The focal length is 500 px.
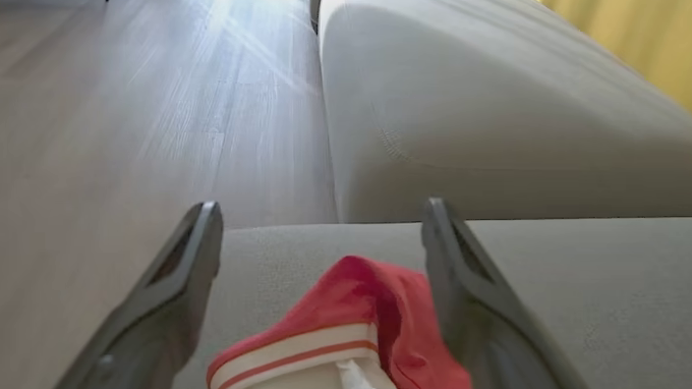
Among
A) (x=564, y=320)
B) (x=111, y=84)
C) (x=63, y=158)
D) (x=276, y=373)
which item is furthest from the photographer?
(x=111, y=84)

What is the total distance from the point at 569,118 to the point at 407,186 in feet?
0.867

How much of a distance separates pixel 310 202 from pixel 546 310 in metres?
0.681

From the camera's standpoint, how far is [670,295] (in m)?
0.462

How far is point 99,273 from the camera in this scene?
0.881m

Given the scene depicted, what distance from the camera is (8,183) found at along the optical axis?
1.048 m

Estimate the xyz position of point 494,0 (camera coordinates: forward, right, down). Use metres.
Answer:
(1.130, 0.339, -0.443)

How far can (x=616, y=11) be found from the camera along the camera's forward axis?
96.0 centimetres

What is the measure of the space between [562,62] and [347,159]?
42.8cm

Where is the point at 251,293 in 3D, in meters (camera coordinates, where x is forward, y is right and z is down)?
(0.441, -0.081, 0.084)

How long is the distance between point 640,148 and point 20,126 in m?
1.326

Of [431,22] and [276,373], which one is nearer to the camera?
[276,373]

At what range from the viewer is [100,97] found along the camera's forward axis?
1358mm

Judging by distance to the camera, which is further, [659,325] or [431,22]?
[431,22]

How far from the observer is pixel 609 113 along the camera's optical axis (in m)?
0.746

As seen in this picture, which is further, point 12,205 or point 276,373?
point 12,205

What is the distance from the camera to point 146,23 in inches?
71.17

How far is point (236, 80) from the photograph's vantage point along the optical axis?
149.4cm

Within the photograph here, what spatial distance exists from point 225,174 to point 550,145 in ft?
2.304

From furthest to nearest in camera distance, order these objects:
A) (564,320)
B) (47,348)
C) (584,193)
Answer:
1. (47,348)
2. (584,193)
3. (564,320)

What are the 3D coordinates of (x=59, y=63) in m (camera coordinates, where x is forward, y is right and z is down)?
(1.508, -0.907, -0.410)

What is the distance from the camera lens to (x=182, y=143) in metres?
1.214

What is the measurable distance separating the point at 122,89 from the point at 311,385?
1.386 meters
